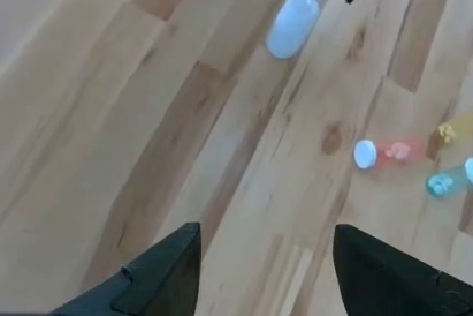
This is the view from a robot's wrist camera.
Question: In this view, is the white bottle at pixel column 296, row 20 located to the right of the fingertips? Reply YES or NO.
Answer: YES

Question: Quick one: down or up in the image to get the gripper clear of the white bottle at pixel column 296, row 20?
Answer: down

